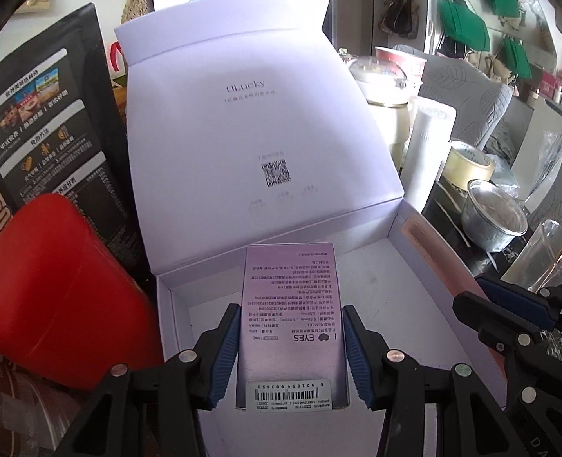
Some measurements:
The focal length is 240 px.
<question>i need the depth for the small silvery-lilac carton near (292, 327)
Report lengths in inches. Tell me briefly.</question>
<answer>About 4.1 inches from the camera.</answer>
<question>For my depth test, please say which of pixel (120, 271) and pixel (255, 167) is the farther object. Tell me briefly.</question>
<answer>That would be pixel (255, 167).</answer>
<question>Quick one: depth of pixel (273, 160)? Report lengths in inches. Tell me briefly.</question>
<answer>The depth is 7.2 inches.</answer>
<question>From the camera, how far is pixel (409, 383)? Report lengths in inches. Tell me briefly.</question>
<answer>Approximately 2.2 inches.</answer>
